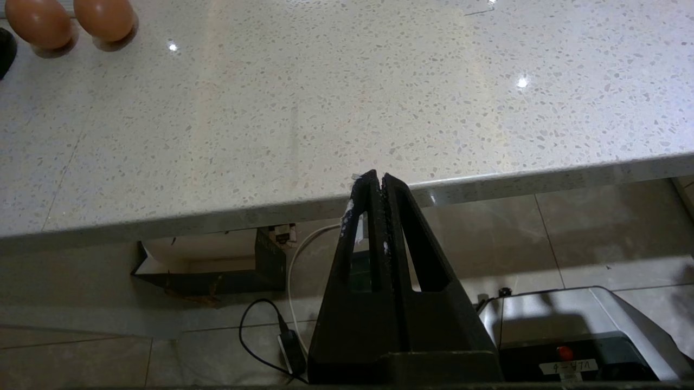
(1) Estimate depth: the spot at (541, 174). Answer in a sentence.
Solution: The range from the camera to the spot at (541, 174) is 0.236 meters.
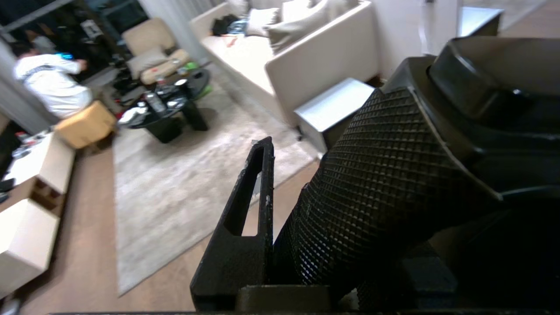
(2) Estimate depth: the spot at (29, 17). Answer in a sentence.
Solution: The range from the camera to the spot at (29, 17) is 4.030 meters.
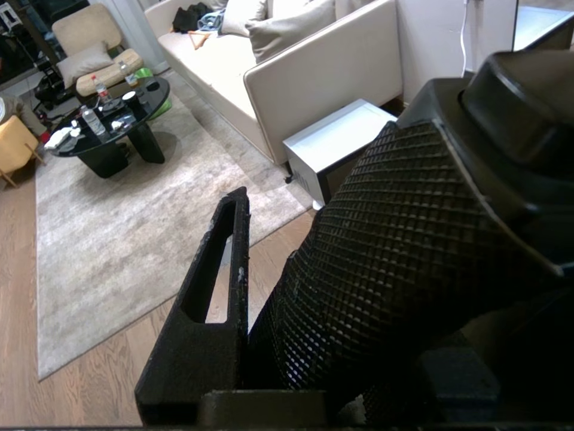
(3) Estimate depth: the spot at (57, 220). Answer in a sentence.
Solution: The range from the camera to the spot at (57, 220) is 2.752 meters.
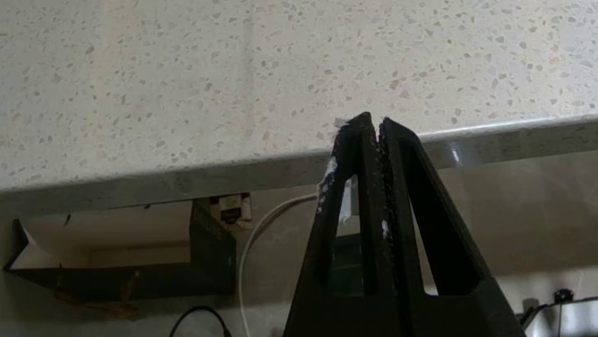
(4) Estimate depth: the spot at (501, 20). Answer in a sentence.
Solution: The range from the camera to the spot at (501, 20) is 0.251 meters.
